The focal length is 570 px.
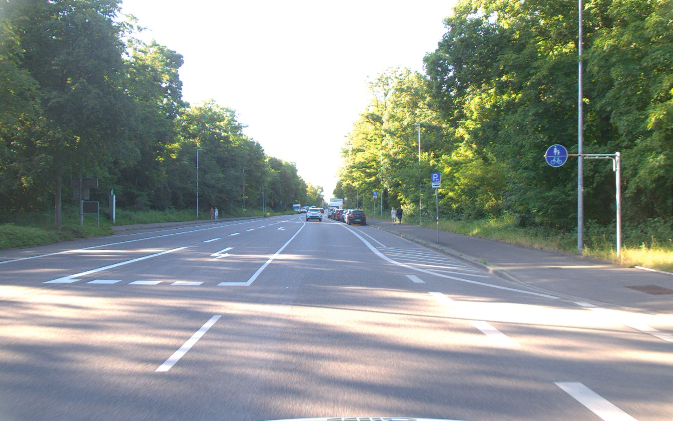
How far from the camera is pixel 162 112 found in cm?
6337

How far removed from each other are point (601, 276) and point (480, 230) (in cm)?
1763

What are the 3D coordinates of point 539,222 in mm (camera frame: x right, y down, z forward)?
(9599, 696, 27423)

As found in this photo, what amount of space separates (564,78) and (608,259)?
24.7 ft

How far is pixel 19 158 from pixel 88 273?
15817 mm

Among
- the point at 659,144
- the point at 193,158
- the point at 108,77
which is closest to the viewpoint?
the point at 659,144

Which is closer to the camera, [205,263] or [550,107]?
[205,263]

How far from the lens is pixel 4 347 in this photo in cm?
616

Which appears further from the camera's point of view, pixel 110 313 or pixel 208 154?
pixel 208 154

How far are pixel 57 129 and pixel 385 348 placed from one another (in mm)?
22541

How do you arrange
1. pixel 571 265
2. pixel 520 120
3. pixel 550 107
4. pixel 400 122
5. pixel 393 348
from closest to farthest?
pixel 393 348 < pixel 571 265 < pixel 550 107 < pixel 520 120 < pixel 400 122

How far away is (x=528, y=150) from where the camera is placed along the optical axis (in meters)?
22.9

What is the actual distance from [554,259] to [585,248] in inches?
67.3

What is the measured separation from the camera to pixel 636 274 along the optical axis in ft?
43.2

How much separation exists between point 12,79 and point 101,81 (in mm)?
7556

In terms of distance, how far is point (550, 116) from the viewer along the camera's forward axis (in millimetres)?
21556

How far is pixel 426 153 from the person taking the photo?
163ft

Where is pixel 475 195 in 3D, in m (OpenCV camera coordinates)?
(9.08, -0.74, 38.49)

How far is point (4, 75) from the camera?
17.8 meters

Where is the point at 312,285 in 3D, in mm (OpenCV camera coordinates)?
(-590, 1499, 11415)

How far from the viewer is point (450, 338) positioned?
6.90 metres

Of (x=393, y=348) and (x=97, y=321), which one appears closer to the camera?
(x=393, y=348)

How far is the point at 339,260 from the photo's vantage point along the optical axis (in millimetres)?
16885
